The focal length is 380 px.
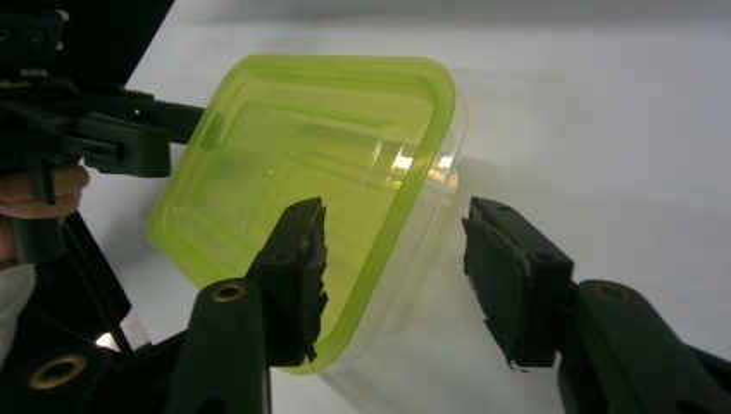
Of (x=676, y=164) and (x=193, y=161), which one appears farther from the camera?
(x=193, y=161)

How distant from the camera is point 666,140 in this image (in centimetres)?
12.1

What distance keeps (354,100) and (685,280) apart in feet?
0.437

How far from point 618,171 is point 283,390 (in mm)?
166

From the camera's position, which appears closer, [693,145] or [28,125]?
[693,145]

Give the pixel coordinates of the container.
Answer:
(319, 181)

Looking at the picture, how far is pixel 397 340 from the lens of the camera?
15.3 cm

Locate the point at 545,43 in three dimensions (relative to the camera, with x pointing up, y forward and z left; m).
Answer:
(0.069, 0.157, -0.076)

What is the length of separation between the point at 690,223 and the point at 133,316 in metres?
0.324

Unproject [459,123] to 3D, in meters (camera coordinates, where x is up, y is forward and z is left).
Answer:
(0.038, 0.169, -0.043)

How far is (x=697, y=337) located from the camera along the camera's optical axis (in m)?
0.102

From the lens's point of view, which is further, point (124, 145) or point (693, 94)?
point (124, 145)

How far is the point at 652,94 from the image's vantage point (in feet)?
0.418

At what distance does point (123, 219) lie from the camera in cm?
33.9

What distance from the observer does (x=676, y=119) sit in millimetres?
121

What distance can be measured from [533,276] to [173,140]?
23.1cm

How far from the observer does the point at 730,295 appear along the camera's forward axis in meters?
0.101

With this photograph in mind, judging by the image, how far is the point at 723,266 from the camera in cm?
10.3
